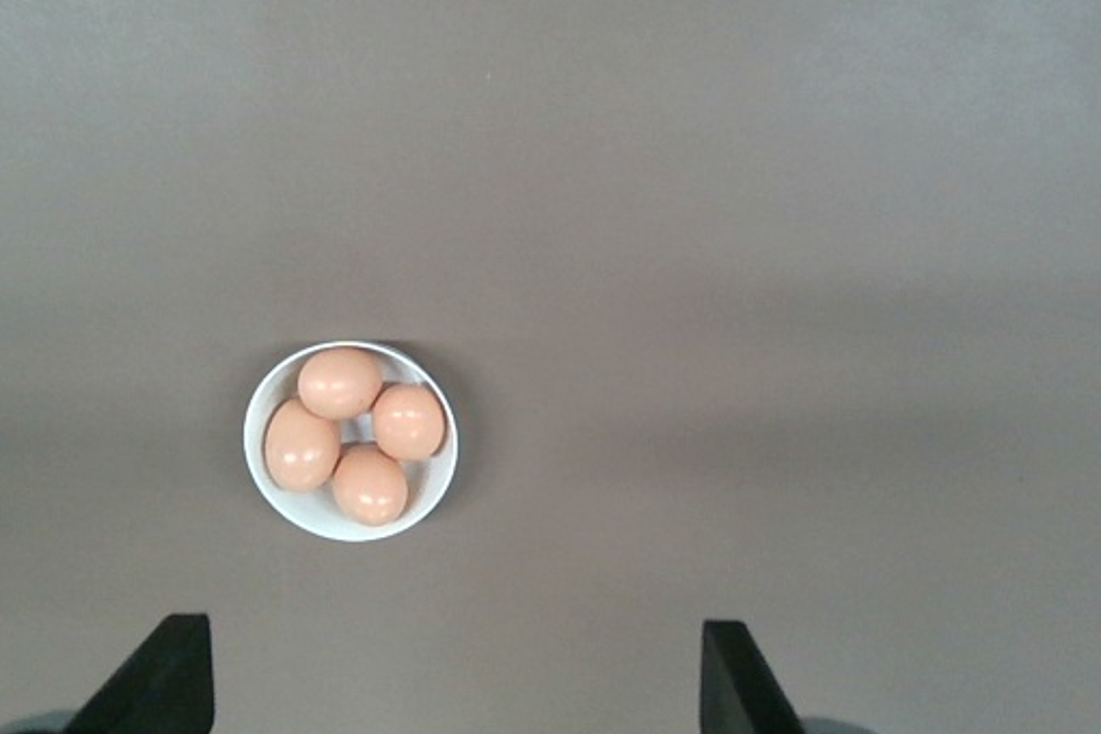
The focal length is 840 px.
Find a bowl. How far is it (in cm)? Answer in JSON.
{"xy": [314, 512], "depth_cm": 48.6}
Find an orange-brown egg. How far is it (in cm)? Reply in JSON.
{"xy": [411, 422], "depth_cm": 46.6}
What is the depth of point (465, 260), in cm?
49.2
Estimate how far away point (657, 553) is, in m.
0.542
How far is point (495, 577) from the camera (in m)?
0.543
